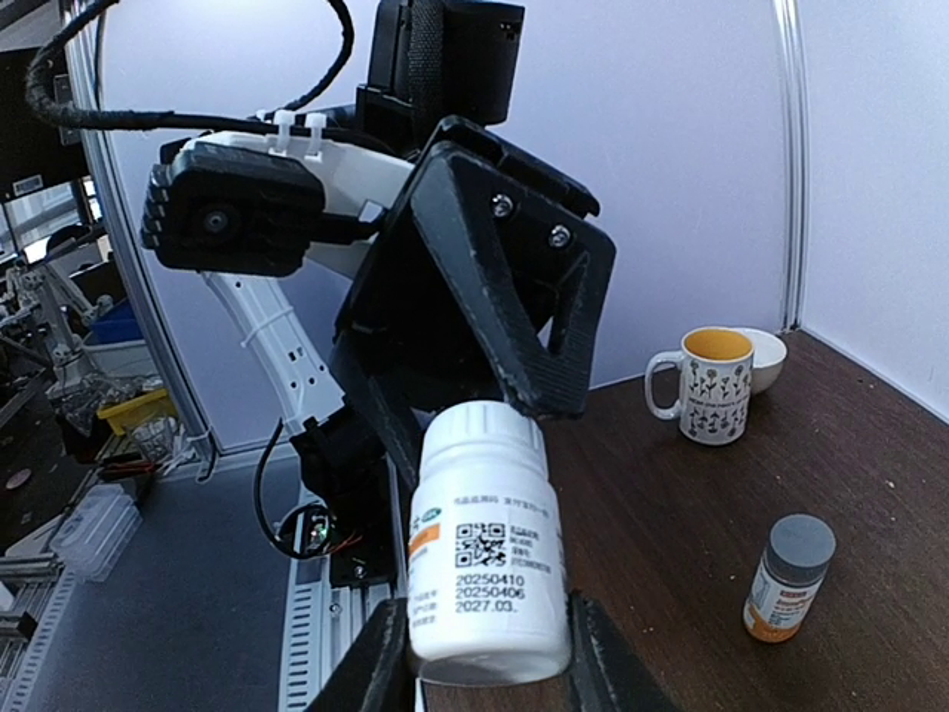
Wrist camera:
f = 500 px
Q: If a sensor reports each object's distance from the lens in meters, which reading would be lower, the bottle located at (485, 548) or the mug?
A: the bottle
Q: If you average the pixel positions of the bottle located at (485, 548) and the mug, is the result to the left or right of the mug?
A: left
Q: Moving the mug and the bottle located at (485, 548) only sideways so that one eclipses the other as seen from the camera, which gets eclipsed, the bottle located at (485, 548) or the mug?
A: the mug
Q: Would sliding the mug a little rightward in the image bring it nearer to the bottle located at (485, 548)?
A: no
